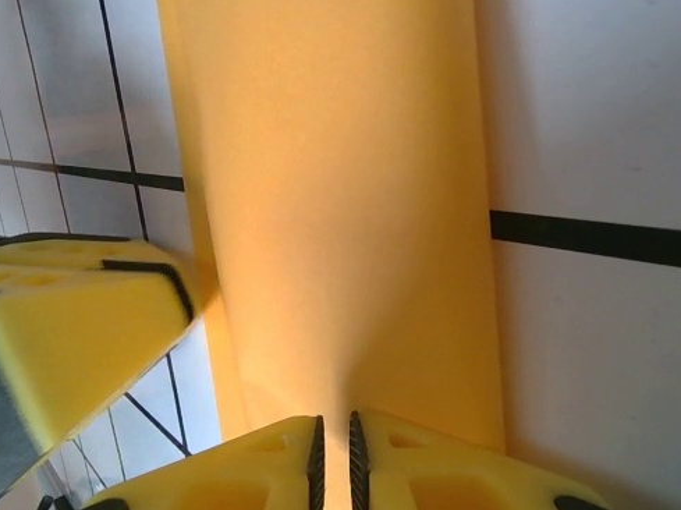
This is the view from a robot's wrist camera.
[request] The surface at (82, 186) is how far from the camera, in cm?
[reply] 21.9 centimeters
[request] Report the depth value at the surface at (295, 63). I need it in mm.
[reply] 79 millimeters
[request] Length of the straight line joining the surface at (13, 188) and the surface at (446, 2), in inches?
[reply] 13.8 inches
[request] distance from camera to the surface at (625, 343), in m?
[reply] 0.065 meters
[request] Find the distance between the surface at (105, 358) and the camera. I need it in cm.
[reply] 11.8 centimeters
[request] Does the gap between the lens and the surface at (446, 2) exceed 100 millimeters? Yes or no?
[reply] no
